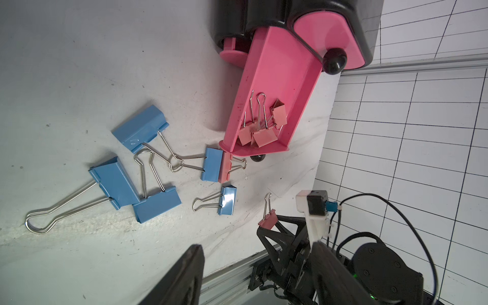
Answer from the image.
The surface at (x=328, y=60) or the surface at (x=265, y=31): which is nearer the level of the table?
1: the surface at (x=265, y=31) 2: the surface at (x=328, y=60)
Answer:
1: the surface at (x=265, y=31)
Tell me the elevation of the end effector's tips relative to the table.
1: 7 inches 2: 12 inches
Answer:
1: 7 inches
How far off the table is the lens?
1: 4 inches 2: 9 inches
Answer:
2: 9 inches
